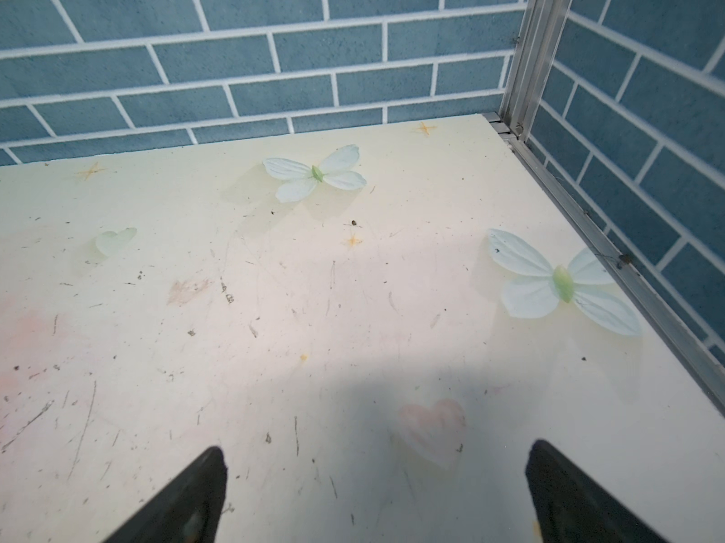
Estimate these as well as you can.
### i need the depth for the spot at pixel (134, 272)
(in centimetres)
24.9 cm

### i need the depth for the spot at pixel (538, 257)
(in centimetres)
23.2 cm

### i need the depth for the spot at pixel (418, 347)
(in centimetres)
19.1 cm

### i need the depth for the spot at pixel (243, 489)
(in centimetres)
14.9 cm

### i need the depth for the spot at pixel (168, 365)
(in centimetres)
19.4 cm

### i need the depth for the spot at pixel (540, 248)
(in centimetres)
23.8 cm

